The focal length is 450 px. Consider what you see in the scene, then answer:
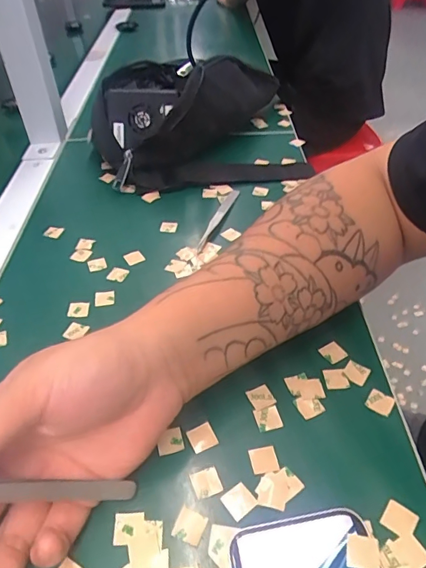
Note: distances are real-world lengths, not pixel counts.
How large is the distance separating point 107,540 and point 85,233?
27.3 centimetres

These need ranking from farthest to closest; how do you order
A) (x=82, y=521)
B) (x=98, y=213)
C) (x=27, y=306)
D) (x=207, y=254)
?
(x=98, y=213) > (x=207, y=254) > (x=27, y=306) > (x=82, y=521)

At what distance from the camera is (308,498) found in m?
0.24

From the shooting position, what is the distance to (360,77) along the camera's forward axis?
110.6 cm

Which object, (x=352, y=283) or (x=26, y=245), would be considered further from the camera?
(x=26, y=245)

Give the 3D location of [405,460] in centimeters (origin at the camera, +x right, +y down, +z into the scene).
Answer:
(11.1, 10.1, 25.7)

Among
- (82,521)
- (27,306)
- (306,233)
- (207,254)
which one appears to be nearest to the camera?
(82,521)

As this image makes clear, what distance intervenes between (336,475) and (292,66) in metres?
1.06

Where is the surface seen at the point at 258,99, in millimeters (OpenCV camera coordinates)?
(61, -252, 610)

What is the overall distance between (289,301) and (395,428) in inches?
3.94

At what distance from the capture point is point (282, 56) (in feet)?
3.55

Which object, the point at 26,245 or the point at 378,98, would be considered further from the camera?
the point at 378,98

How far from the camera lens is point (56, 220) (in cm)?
44.3

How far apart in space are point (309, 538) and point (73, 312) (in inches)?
9.00

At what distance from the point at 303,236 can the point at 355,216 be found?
0.04 meters

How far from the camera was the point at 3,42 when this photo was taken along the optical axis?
47.3 centimetres

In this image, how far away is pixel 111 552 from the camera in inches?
8.88

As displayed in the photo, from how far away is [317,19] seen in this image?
3.529 feet

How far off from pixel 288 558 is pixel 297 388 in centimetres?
10.2

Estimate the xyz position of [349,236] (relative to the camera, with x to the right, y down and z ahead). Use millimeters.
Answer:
(93, -33, 306)

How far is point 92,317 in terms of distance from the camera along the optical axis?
34.8cm

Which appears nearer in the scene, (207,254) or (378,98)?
(207,254)

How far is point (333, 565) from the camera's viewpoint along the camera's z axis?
0.21 meters
